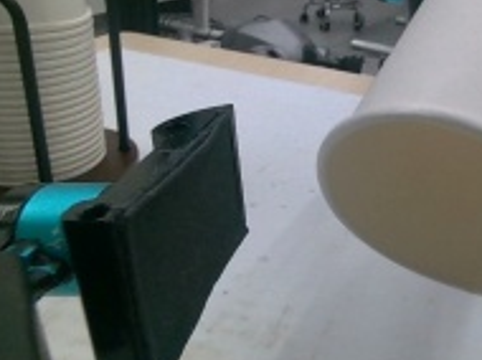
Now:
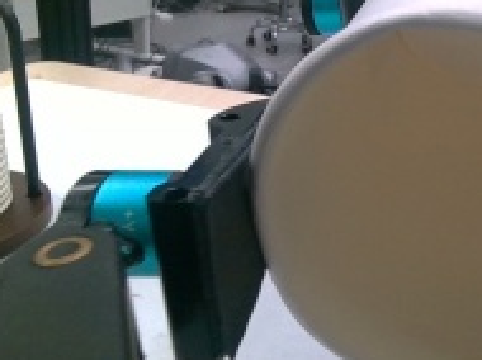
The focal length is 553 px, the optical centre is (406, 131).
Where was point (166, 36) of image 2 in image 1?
[224, 12]
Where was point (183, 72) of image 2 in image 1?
[241, 46]
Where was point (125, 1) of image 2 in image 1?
out of view
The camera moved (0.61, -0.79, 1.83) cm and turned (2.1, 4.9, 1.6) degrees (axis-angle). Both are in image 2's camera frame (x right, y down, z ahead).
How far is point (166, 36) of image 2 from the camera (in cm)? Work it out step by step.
Same point in image 1: (224, 12)
Lens distortion: small
Corrected for the turn = (224, 12) rotated by (-2.1, -4.9, -1.6) degrees = (168, 35)
Parallax in x = 168 - 166 = 2 px, too small to triangulate
Depth by eye ≈ 304.3 cm
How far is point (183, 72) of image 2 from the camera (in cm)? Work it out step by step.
Same point in image 1: (241, 46)
Lens distortion: small
Corrected for the turn = (241, 46) rotated by (-2.1, -4.9, -1.6) degrees = (187, 70)
Parallax in x = 187 - 183 = 4 px, too small to triangulate
Depth by eye ≈ 210.8 cm
